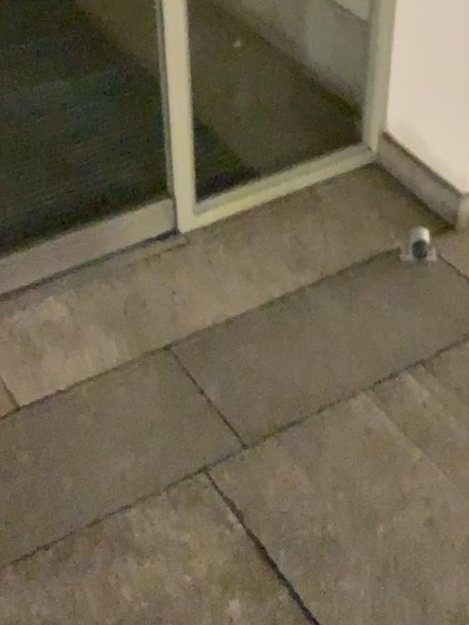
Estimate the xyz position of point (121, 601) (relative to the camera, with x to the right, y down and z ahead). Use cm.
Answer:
(-20, 52, 204)

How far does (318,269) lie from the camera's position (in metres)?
2.71

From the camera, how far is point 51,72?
3.45 metres

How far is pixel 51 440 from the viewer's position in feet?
7.60

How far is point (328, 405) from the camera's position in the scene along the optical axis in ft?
7.79

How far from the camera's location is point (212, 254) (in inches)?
108

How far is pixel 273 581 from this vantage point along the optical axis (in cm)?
206

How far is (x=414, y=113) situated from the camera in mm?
2814

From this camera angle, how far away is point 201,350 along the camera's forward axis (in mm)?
2507

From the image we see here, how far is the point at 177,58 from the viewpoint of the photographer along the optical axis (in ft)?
8.36

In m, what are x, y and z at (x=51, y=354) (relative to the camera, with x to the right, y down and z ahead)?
(-0.42, 0.09, 2.50)
